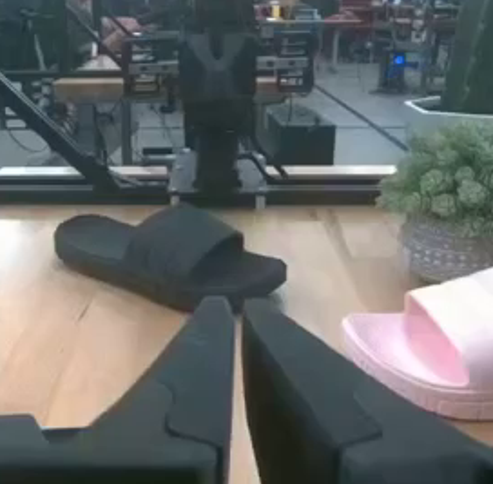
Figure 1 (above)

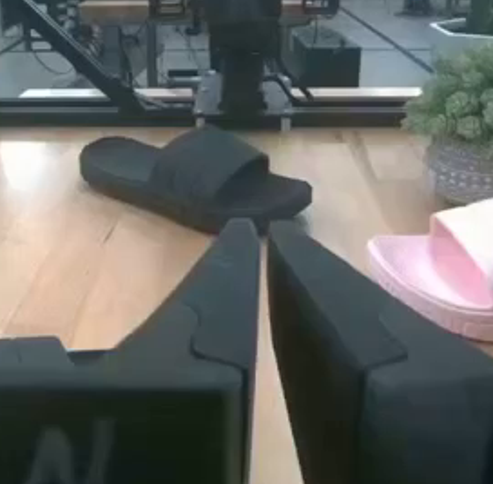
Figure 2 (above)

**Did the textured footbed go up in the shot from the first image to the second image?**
yes

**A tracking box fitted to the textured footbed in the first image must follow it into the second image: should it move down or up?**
up

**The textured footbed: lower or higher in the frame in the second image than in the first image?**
higher

